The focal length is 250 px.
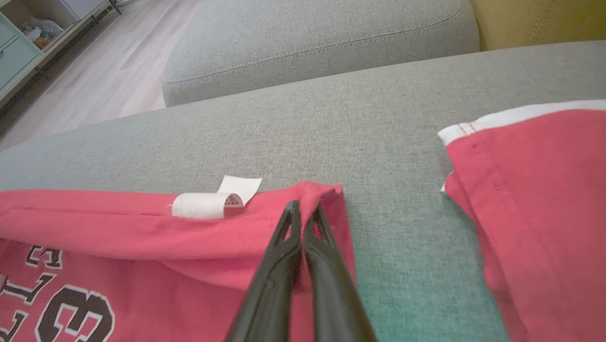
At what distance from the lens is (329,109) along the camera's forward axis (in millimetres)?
228

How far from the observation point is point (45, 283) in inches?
7.03

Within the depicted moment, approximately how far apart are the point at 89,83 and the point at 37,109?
41.9 centimetres

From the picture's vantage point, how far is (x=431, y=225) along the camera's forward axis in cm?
13.8

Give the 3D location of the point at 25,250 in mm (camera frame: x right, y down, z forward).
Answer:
(-249, 71, 207)

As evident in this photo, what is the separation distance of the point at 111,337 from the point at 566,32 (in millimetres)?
511

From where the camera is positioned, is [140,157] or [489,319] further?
[140,157]

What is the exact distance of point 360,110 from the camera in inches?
8.51

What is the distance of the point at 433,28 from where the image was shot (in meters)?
0.354

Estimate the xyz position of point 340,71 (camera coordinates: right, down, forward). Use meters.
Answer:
(0.056, -0.148, 0.386)

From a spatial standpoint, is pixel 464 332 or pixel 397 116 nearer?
pixel 464 332

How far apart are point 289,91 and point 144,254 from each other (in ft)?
0.664

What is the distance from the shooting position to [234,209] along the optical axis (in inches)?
5.67

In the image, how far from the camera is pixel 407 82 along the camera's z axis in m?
0.233

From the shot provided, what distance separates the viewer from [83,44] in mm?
2140

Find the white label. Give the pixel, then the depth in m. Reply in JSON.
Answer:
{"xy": [212, 204], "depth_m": 0.143}

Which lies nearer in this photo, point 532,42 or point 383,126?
point 383,126

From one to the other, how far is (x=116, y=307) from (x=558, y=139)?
0.259 m
